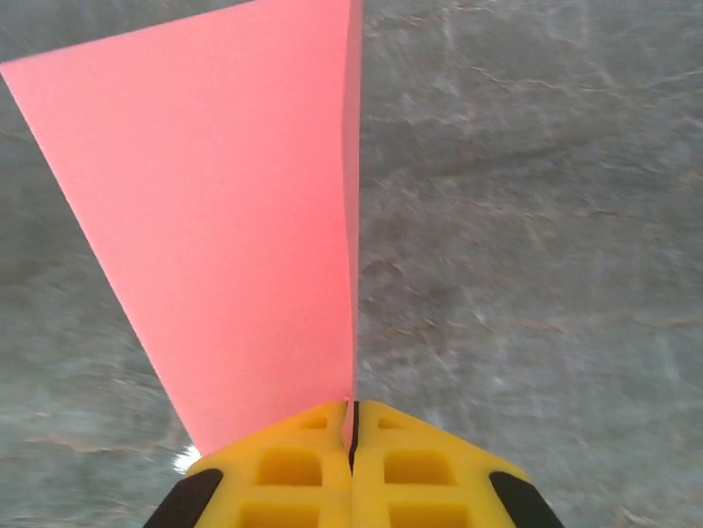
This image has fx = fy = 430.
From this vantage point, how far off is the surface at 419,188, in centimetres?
Approximately 22.6 centimetres
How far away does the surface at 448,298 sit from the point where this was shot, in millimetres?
Approximately 218 millimetres
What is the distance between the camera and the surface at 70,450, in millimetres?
Approximately 241 millimetres
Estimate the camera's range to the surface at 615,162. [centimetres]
Approximately 21.2 centimetres
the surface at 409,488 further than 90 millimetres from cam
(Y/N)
N
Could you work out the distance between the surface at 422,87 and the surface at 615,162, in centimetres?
Approximately 10.5 centimetres
